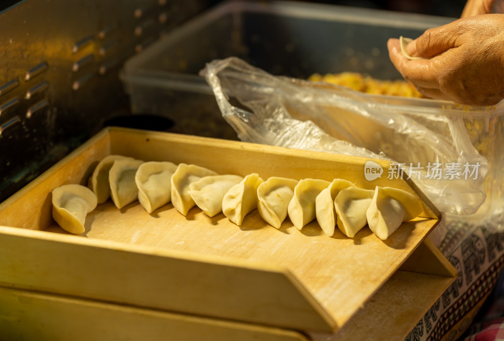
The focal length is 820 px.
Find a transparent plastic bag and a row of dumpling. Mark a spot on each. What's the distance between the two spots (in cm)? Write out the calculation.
Transparent plastic bag: at (354, 128), depth: about 110.6 cm
Row of dumpling: at (239, 195), depth: about 97.8 cm
Difference in the image plane: about 17.6 cm
Depth difference = 110.6 - 97.8 = 12.8 cm
Straight-line distance = sqrt(difference in the image plane^2 + depth difference^2) = sqrt(17.6^2 + 12.8^2) = 21.8 cm
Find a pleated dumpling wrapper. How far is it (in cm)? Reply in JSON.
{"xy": [329, 205], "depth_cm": 95.9}
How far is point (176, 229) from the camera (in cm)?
97.0
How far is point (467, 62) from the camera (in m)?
0.98
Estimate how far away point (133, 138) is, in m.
1.08
